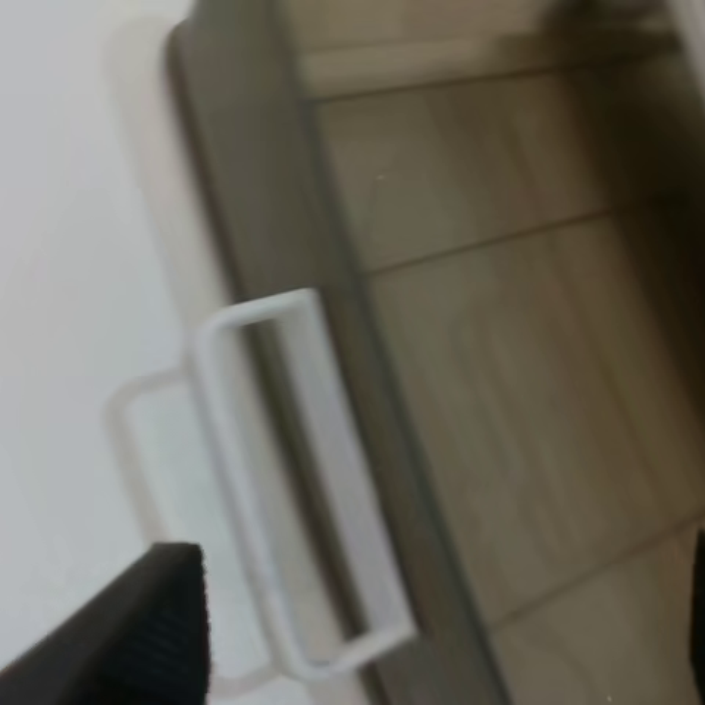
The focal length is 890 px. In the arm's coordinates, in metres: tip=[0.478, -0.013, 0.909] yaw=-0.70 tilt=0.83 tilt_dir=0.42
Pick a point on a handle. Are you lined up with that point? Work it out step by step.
Handle: at (294, 312)
Where the gripper would land if it went straight down: (154, 628)
Offset right in the image ≈ 0.014 m
Offset up in the image ≈ 0.078 m
Image right, in the arm's axes = (cos(yaw), sin(yaw)) = (cos(-0.70), sin(-0.70)) = (0.765, -0.644)
Image up, in the arm's axes = (-sin(yaw), cos(yaw)) = (0.644, 0.765)
Move = offset right × image right + offset up × image up = 0.014 × (0.765, -0.644) + 0.078 × (0.644, 0.765) = (0.061, 0.051) m
Goal = tip + move = (0.478, -0.013) + (0.061, 0.051) = (0.539, 0.038) m
Distance to move = √(0.061² + 0.051²) = 0.080 m
Lined up (within 0.02 m)? 0.080 ≥ 0.02, so no
